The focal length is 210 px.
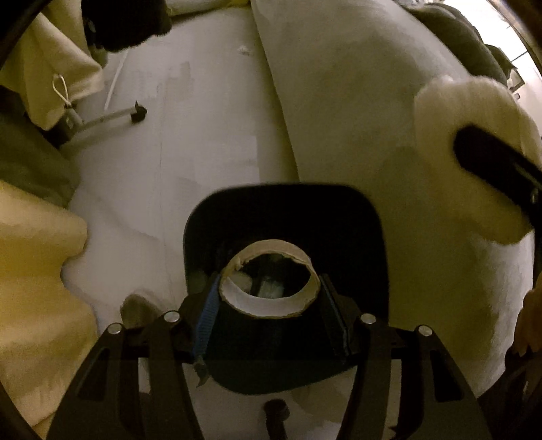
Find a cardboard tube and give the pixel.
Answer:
(269,281)

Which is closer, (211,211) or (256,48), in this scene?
(211,211)

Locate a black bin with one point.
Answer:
(284,216)

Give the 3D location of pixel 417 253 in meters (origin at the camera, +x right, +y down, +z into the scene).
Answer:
(0.152, 0.030, 0.172)

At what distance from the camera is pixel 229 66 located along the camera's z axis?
1.777ft

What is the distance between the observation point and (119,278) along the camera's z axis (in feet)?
1.258

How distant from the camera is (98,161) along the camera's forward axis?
40.5 cm

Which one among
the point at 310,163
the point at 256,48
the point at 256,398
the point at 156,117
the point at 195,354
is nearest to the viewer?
the point at 195,354

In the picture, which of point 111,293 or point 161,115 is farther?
point 161,115

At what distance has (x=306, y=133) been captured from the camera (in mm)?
357

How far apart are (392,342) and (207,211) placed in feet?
0.584

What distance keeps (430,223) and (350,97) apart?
191 millimetres

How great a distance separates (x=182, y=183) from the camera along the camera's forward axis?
0.455m

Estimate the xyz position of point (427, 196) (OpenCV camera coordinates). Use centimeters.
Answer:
(15.2, -2.6, 15.6)

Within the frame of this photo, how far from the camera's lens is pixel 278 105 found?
1.790ft

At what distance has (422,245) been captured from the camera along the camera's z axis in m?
0.165

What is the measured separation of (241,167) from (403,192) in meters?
0.387

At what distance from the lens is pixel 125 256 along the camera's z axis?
396mm

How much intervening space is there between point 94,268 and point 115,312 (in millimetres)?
119
